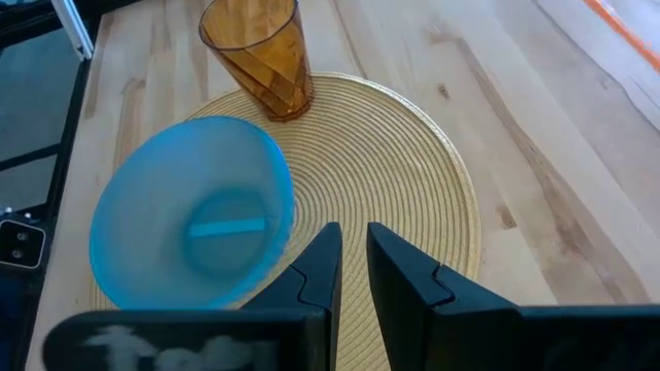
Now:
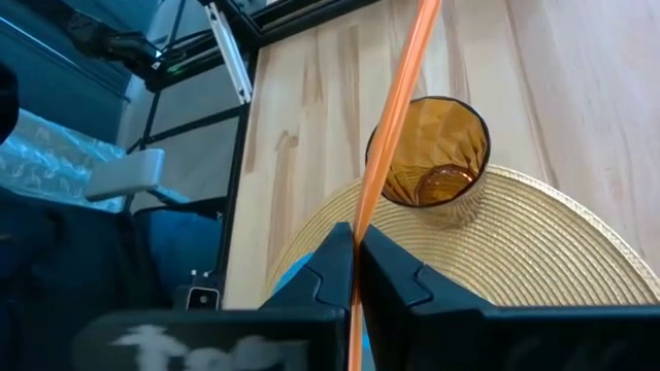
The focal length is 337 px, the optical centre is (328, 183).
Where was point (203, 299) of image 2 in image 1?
[22, 236]
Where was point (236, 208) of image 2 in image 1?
[73, 150]
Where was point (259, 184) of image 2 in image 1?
[101, 126]
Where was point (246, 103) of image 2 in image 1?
[87, 60]
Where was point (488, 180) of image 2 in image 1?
[314, 82]
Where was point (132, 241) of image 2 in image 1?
out of view
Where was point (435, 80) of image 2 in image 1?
hidden
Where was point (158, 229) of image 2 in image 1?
out of view
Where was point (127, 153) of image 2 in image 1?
out of view
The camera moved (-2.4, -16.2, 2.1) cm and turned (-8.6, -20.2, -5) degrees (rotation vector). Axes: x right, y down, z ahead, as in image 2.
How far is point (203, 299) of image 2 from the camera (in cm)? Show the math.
In image 1: (22, 236)
Lens distortion: small
Without the rotation = (22, 236) rotated by (8.6, 20.2, 5) degrees = (192, 162)
Disparity in y = 162 − 299 = -137 px
Pixels from centre = 162 − 183 = -21 px
Depth = (focal length × move down − pixels from centre × move ahead) ÷ disparity = (337 × (-16.2) − (-21) × 2.1) ÷ (-137) = (-5459.4 − (-44.1)) ÷ (-137) = -5415.3 ÷ (-137) = 39.5 cm
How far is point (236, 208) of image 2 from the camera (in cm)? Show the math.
In image 1: (73, 150)
Lens distortion: small
Without the rotation = (73, 150) rotated by (8.6, 20.2, 5) degrees = (226, 93)
Disparity in y = 93 − 208 = -115 px
Pixels from centre = 93 − 183 = -90 px
Depth = (focal length × move down − pixels from centre × move ahead) ÷ disparity = (337 × (-16.2) − (-90) × 2.1) ÷ (-115) = (-5459.4 − (-189)) ÷ (-115) = -5270.4 ÷ (-115) = 45.8 cm
